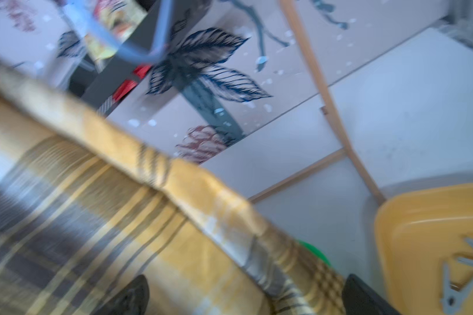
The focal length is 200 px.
Is the light blue clothespin near (455, 296) positioned to the left or right of the gripper in this frame? Answer in a sentence. Answer: That's right.
What is the remaining forward travel for the fingers to reach the light blue clothespin near (455, 296)? Answer in a sentence. Answer: I'd say 0.082m.
How far forward until the jaws are level with the yellow plastic tray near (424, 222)? Tell me briefly. Answer: About 0.159m.
Lateral offset, tool tip to the yellow plastic tray? Tell me briefly. Answer: Estimate: 0.255m to the right.
